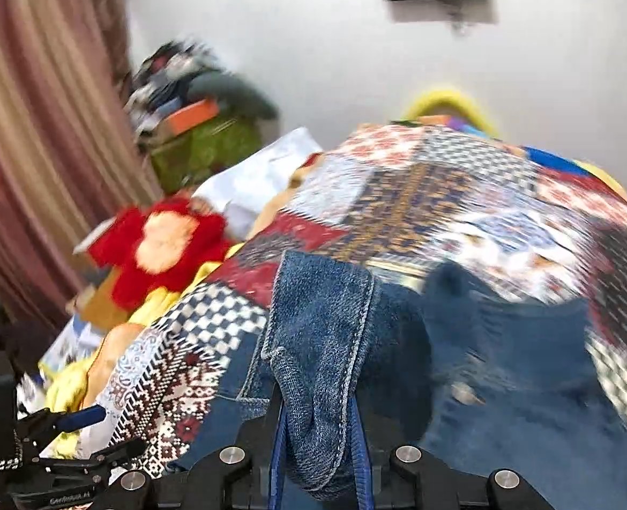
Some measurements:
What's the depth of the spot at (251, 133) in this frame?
~172.7 centimetres.
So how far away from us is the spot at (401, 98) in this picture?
~133.2 centimetres.
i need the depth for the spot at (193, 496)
~5.3 centimetres.
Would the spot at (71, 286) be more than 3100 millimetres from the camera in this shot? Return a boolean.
False
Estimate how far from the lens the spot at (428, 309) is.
~28.0 centimetres.
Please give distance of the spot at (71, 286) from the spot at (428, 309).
~171.4 centimetres.
